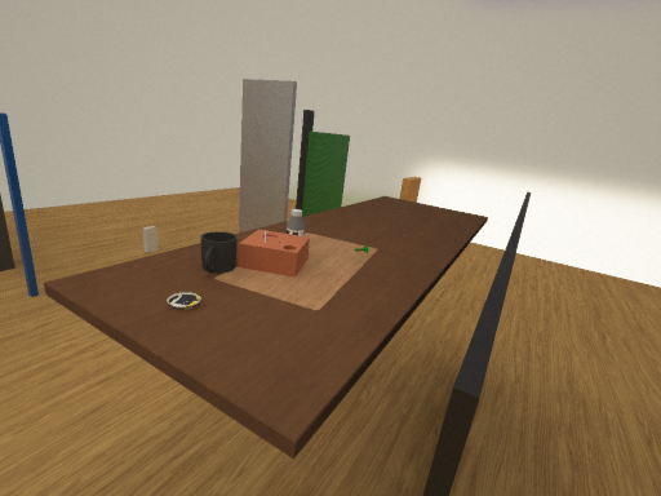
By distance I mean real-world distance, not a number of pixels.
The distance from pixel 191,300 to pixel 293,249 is 27 cm.
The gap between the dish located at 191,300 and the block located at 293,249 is 18 cm.
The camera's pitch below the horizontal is 19°.
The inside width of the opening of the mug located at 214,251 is 7 cm.
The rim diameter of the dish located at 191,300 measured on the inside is 6 cm.
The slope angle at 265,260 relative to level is 90°.
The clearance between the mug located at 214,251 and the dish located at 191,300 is 8 cm.
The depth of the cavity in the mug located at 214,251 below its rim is 7 cm.
